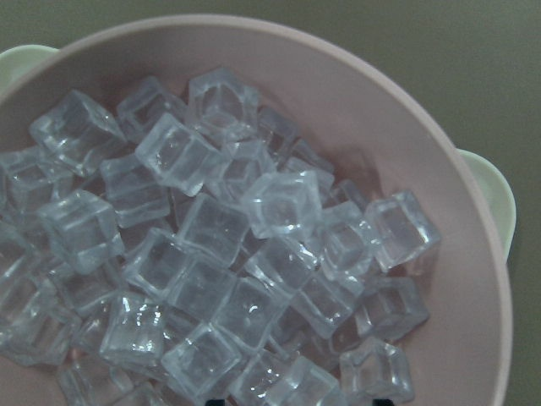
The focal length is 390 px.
Depth to the point at column 363, row 103, please. Roughly is fine. -> Roughly 14 cm
Tell me the distance from the viewpoint to the point at column 90, row 197. Roughly is fine. -> Roughly 15 cm
distance from the point at column 319, row 170 to the point at column 363, row 103? Roughly is fine. -> Roughly 4 cm
From this vantage point, how far off is the point at column 166, row 242? Roughly is fine. -> Roughly 16 cm
What's the depth to the point at column 408, row 265? Roughly is fine. -> Roughly 17 cm
depth of the point at column 26, row 243
Roughly is fine. -> Roughly 15 cm
Depth estimate for the point at column 319, row 170, please. Roughly is fine. -> Roughly 17 cm
